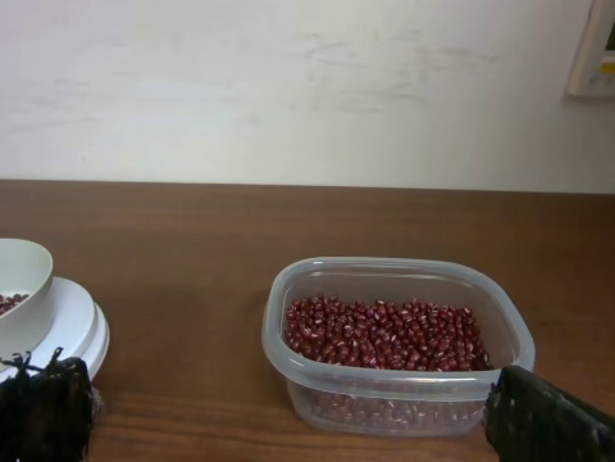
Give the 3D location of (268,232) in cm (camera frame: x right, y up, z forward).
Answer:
(-4.7, -0.2, 50.3)

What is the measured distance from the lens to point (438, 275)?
1.022 feet

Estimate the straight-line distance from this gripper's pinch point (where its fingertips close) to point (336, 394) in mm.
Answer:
147

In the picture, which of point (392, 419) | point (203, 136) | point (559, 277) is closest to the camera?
point (392, 419)

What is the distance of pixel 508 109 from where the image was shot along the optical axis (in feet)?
1.864

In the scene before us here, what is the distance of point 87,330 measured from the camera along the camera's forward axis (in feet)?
0.974

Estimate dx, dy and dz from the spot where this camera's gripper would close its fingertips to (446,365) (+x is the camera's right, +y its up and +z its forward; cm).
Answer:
(9.2, -5.1, 17.5)

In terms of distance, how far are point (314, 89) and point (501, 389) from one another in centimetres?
52.3

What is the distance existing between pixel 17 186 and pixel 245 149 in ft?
1.149

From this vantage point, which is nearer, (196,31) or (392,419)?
(392,419)

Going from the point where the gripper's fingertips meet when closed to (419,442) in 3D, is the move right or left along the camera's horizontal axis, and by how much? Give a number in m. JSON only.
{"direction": "right", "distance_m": 0.074}

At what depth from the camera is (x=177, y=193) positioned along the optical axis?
0.595 meters

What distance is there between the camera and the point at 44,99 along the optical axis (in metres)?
0.577

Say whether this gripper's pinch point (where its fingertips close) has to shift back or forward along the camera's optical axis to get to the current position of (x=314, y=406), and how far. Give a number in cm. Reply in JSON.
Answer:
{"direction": "forward", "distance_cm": 15.8}

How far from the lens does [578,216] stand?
557 millimetres

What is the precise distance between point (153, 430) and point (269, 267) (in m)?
0.203

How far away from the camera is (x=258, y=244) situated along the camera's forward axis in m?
0.478

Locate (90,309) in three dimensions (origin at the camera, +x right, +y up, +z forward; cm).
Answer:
(-16.7, -6.1, 31.5)

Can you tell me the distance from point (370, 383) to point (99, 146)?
55.6 cm

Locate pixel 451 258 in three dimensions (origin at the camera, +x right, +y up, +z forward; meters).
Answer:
(0.158, -0.030, 0.460)

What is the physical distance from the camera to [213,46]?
21.26 inches

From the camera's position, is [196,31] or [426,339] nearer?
[426,339]

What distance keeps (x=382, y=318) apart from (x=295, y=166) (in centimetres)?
35.6

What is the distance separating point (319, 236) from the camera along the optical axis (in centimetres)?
49.6

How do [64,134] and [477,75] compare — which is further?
[64,134]

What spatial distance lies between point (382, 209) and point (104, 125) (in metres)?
0.415

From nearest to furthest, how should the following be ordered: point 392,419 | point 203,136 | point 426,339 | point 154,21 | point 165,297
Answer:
point 392,419 → point 426,339 → point 165,297 → point 154,21 → point 203,136
